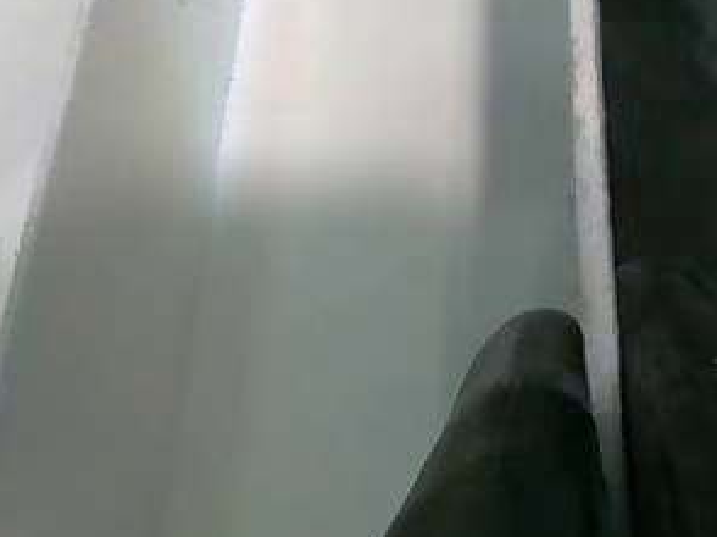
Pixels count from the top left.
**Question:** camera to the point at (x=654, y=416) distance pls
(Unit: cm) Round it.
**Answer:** 7 centimeters

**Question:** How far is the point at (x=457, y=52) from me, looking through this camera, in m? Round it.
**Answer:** 0.17 meters

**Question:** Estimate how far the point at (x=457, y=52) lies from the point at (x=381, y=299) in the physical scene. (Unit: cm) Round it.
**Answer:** 5 centimeters

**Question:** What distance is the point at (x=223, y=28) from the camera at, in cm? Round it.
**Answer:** 19 centimeters

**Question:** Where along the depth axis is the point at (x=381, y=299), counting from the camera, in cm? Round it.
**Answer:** 16 centimeters

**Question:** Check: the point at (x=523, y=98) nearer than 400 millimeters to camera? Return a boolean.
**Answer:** true

